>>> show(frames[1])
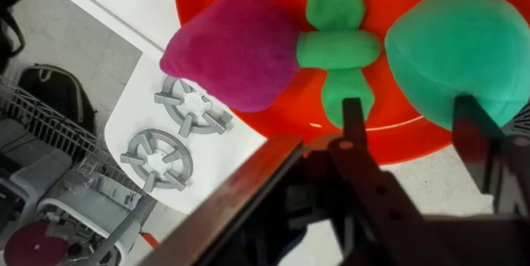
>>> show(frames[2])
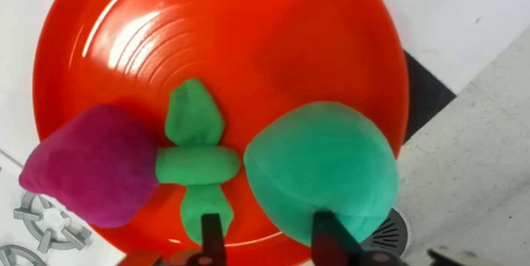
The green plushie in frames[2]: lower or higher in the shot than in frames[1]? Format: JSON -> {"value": "lower"}
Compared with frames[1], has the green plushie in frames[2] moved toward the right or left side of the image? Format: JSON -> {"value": "left"}
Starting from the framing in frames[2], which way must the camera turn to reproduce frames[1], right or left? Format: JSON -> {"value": "left"}
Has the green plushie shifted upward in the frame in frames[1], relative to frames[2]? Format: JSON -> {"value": "yes"}
